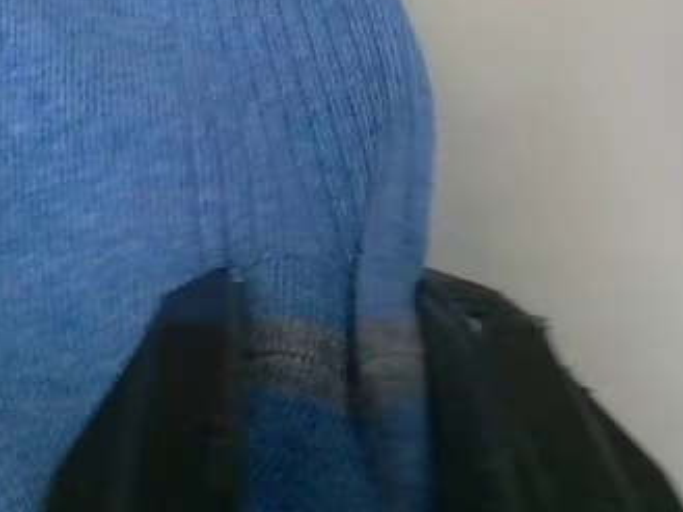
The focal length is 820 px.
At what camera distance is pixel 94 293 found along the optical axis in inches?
3.87

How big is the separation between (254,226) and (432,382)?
32 mm

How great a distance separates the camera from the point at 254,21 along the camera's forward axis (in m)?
0.118

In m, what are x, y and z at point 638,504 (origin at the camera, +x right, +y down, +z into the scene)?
(0.022, 0.019, 0.066)

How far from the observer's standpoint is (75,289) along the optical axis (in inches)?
3.88

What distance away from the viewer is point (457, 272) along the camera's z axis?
100mm

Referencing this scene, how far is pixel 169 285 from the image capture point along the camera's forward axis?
0.098 metres

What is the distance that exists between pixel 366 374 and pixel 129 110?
0.051 metres

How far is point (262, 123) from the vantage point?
4.28 inches

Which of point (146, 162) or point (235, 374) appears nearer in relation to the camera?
point (235, 374)

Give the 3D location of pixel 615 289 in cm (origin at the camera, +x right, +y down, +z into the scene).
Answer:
(3.2, 0.4, 10.1)

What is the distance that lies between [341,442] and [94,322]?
0.033 metres

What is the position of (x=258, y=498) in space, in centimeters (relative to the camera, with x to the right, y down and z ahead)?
(-0.8, 2.4, 8.2)

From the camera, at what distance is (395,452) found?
84mm

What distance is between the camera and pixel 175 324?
0.080 metres

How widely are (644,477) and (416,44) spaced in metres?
0.067

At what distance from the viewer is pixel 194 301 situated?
87mm

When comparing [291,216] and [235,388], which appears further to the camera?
[291,216]

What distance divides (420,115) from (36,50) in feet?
0.185

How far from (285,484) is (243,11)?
6.9 centimetres

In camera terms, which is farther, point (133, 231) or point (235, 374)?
point (133, 231)
